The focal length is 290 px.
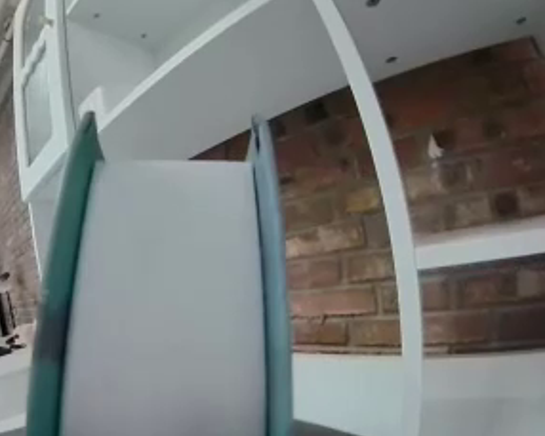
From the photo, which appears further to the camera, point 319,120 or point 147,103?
point 319,120

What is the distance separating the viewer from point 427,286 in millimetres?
478

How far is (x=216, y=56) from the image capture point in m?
0.321

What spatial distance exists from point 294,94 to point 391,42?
0.166 meters

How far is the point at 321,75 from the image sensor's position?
0.429 meters

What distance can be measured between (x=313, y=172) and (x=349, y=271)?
191 millimetres

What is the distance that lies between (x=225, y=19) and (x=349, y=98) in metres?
0.311

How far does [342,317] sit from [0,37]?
216.9 centimetres

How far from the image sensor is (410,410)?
20.4 cm

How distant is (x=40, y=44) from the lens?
464mm

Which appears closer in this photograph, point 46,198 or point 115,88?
point 115,88

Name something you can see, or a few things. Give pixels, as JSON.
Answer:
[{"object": "book", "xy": [161, 356]}]

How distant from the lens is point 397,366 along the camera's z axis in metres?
0.412

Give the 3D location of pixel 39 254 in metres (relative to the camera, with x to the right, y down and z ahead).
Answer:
(-0.533, 0.067, 0.518)

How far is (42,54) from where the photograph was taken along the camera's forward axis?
1.566 ft

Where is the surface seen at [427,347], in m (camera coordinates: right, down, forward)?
(0.273, 0.201, 0.463)

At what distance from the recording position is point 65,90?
1.359 feet

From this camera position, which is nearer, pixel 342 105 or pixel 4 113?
pixel 342 105
